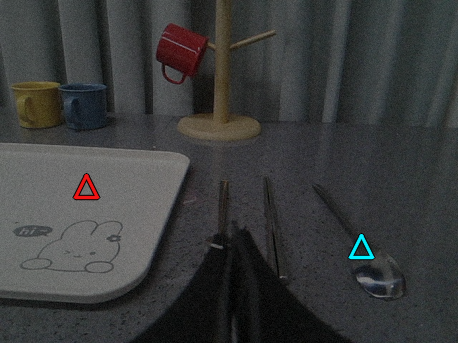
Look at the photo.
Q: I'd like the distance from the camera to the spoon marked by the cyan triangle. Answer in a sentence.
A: By my estimate, the spoon marked by the cyan triangle is 30.1 cm from the camera.
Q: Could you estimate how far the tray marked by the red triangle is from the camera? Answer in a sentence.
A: In this image, the depth of the tray marked by the red triangle is roughly 38.6 cm.
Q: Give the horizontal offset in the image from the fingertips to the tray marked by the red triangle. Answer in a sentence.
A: To be in line with the tray marked by the red triangle, the fingertips should slide 15.8 cm to the left.
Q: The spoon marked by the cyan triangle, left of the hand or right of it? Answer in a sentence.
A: In the photo, the spoon marked by the cyan triangle is found to the right of the gripper.
